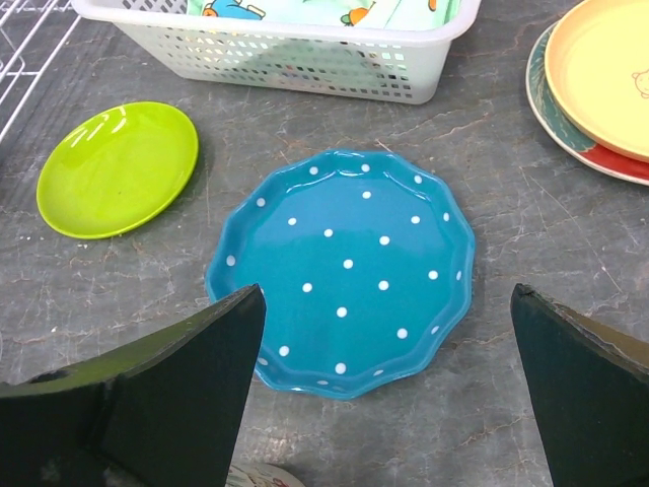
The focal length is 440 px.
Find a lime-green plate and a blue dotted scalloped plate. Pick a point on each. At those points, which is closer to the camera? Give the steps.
Lime-green plate: at (117, 171), depth ≈ 40.7 cm
Blue dotted scalloped plate: at (347, 235), depth ≈ 34.3 cm
Comparison: 34.3 < 40.7
Answer: blue dotted scalloped plate
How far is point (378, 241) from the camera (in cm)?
33.8
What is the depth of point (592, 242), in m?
0.329
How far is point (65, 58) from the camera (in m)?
0.506
